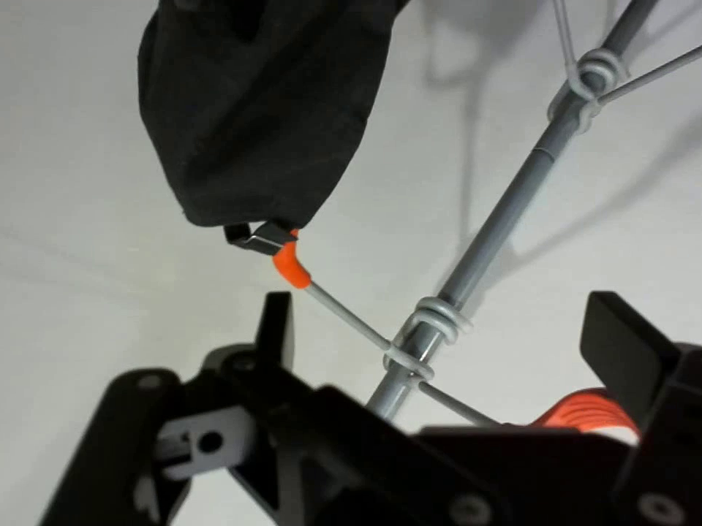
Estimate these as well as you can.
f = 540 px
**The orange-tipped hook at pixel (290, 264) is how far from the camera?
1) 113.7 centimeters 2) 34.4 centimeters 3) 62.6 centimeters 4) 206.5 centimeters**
2)

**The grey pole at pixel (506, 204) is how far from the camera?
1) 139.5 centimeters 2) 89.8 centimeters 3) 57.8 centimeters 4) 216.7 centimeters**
3)

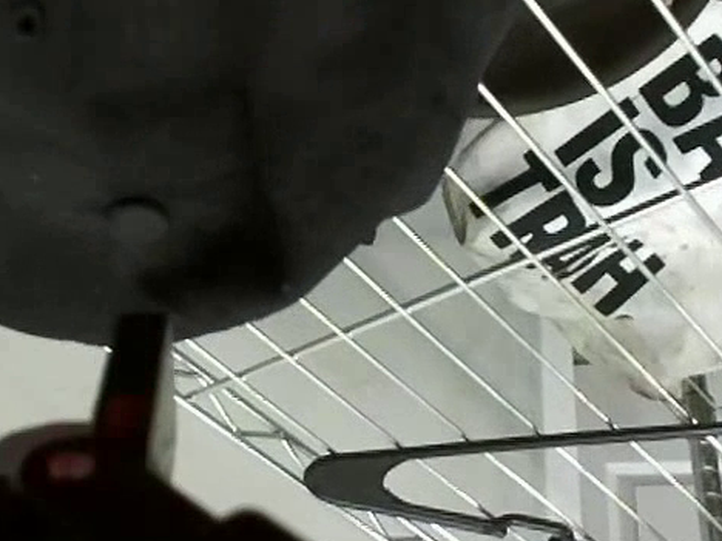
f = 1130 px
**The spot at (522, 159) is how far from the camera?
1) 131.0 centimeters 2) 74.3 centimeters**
2)

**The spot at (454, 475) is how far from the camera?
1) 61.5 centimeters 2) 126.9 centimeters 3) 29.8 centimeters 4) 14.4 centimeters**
1)

